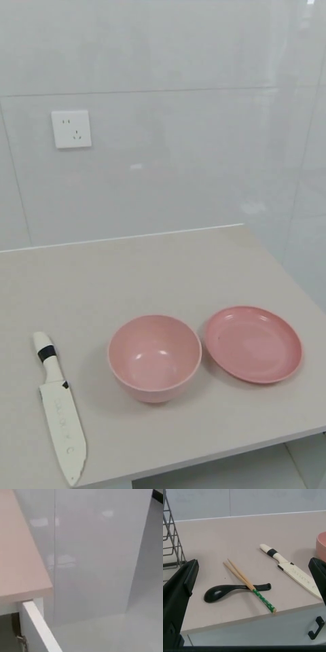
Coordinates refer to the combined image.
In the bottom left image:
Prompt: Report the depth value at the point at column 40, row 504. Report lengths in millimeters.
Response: 983 millimeters

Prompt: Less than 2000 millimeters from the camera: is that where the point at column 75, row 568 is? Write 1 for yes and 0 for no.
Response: 1

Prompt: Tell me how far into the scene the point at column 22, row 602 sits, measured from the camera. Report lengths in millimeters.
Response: 421 millimeters

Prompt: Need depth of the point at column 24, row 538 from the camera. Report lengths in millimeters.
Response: 500 millimeters

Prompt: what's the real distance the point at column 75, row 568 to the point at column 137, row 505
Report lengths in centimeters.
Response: 38.5 centimeters

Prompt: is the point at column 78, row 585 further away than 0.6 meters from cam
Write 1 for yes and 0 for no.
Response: 1

